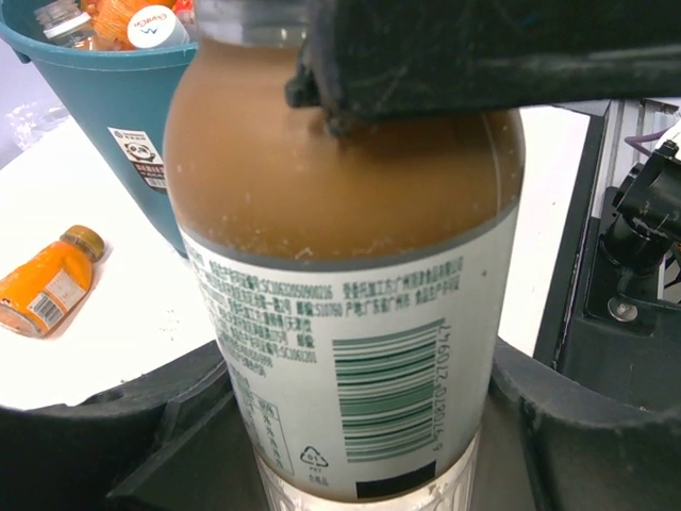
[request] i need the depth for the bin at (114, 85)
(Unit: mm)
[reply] 288
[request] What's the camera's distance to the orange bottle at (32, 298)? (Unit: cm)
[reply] 42.8
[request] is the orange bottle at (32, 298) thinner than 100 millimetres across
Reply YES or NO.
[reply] YES.
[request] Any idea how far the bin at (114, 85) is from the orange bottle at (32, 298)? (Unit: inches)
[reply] 10.2
